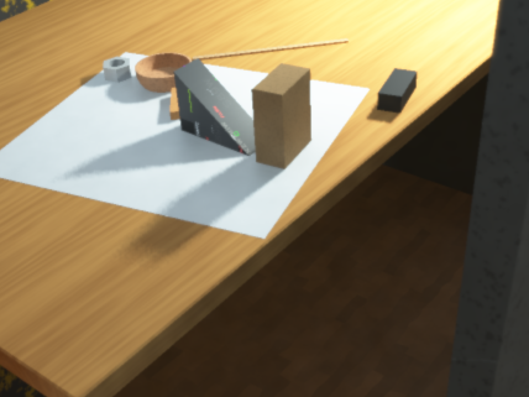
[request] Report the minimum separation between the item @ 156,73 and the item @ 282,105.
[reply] 19.3 centimetres.
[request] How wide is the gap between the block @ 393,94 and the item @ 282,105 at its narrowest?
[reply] 11.5 centimetres.
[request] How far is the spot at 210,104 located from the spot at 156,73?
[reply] 20.5 centimetres.
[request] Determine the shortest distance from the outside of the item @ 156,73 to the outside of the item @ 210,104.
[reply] 8.2 centimetres.
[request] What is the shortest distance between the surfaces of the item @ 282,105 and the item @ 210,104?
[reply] 0.7 centimetres.
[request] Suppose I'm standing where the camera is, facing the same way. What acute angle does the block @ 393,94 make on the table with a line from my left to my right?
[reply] 66 deg.
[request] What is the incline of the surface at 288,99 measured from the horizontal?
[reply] 89 deg.
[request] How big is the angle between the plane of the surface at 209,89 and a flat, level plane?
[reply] 36 deg.
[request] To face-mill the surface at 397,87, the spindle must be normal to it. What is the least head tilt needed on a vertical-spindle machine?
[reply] 1 deg.
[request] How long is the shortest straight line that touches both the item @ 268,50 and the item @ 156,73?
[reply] 3.6 centimetres.
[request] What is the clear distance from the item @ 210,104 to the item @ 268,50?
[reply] 17.3 centimetres.
